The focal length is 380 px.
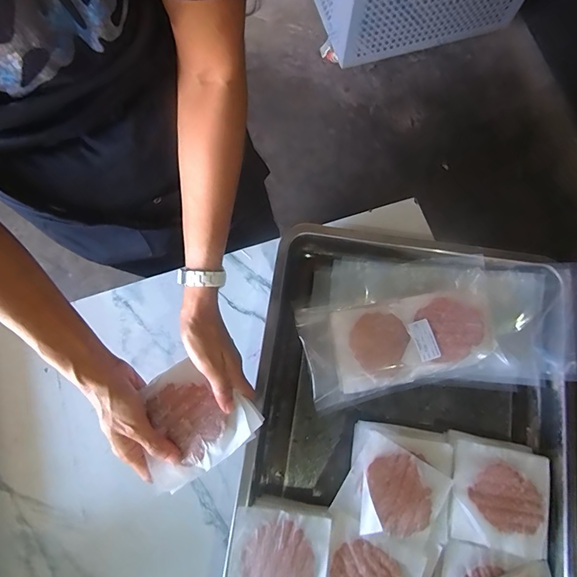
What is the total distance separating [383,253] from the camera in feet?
1.76

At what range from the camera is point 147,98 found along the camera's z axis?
332 mm

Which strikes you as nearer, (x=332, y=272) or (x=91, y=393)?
(x=91, y=393)

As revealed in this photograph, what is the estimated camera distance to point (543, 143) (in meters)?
1.30

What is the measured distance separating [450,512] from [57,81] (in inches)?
21.42

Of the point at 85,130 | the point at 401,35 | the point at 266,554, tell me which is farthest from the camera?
the point at 401,35

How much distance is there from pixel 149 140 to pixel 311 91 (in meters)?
1.22

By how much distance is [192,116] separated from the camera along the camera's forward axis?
330 mm

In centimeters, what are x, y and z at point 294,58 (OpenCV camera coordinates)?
(2.2, -87.1, 142.0)

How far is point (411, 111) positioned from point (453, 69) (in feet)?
0.73

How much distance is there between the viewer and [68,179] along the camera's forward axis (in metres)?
0.35

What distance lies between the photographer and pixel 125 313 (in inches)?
21.18

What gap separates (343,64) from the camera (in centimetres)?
128.5

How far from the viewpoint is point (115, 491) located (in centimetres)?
48.6

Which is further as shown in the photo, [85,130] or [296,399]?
[296,399]

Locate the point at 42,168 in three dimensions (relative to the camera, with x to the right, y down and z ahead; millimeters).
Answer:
(-223, -109, 341)

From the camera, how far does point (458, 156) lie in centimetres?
131.8

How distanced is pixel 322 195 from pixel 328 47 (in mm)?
523

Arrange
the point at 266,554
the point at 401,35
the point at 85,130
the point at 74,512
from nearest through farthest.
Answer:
1. the point at 85,130
2. the point at 266,554
3. the point at 74,512
4. the point at 401,35

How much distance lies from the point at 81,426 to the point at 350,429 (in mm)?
361

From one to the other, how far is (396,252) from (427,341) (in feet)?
0.44

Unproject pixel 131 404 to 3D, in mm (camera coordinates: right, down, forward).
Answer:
(-150, 111, 359)

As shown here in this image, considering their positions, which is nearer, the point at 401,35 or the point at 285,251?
the point at 285,251
